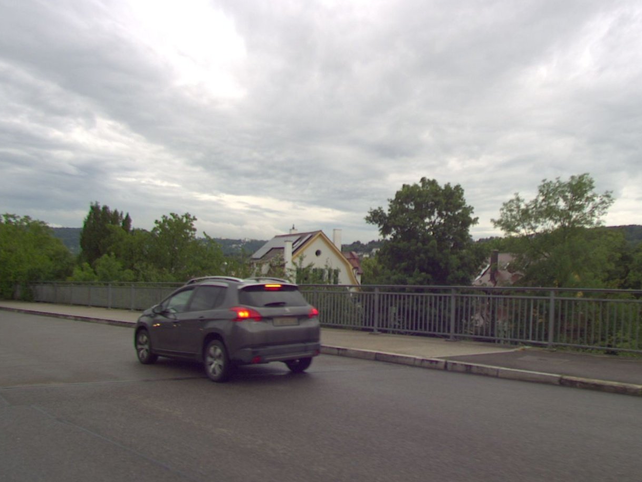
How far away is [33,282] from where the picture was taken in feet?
107

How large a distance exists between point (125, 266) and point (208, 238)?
5.66 metres

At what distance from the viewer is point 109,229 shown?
34.6 m

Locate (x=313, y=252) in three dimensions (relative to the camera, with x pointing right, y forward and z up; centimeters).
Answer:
(-60, 4784, -100)

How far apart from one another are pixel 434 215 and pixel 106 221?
2275 cm

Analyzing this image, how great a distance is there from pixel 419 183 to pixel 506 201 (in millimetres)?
6229

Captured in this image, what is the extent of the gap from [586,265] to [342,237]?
22105 millimetres

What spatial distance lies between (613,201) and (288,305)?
34.0 metres

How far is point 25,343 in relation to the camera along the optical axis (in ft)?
43.2

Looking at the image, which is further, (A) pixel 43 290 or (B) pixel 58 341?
(A) pixel 43 290

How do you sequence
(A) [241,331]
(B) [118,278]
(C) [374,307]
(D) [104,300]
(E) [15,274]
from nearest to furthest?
1. (A) [241,331]
2. (C) [374,307]
3. (D) [104,300]
4. (B) [118,278]
5. (E) [15,274]

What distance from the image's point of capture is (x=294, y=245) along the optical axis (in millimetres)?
50666

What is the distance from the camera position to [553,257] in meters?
34.2

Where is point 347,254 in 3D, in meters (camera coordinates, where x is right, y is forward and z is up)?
(2.96, 56.60, -1.38)

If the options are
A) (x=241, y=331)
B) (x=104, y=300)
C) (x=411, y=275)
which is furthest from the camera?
(x=411, y=275)

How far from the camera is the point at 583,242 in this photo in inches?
1368

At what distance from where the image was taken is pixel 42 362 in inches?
394

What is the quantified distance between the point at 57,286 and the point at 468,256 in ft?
81.2

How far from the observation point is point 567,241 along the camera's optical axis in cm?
3468

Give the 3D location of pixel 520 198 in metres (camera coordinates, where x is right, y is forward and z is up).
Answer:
(13.89, 35.70, 2.91)

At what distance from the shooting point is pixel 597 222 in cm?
3492

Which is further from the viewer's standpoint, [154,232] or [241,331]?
[154,232]

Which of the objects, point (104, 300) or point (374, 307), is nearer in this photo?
point (374, 307)
